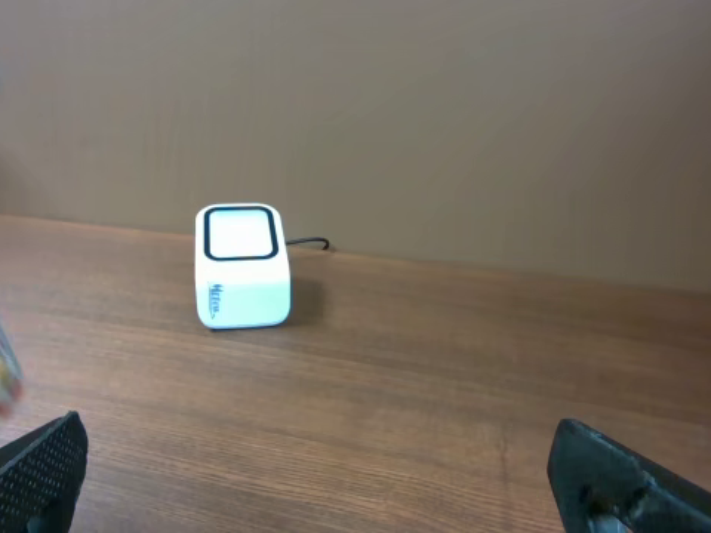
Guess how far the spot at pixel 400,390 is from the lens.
39.8 cm
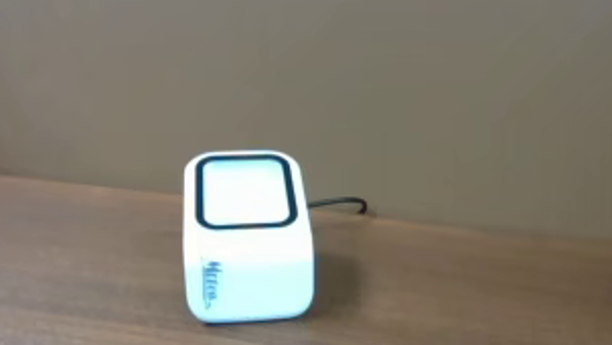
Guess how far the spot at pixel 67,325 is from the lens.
46.2 cm
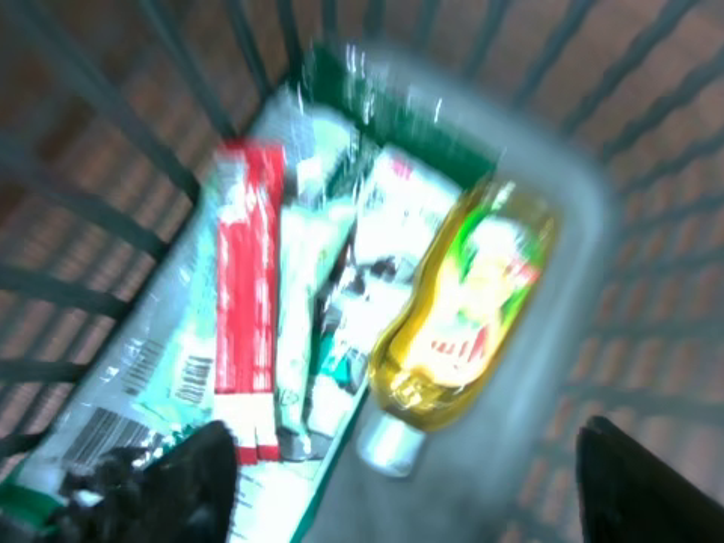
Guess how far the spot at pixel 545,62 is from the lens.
25.3 cm
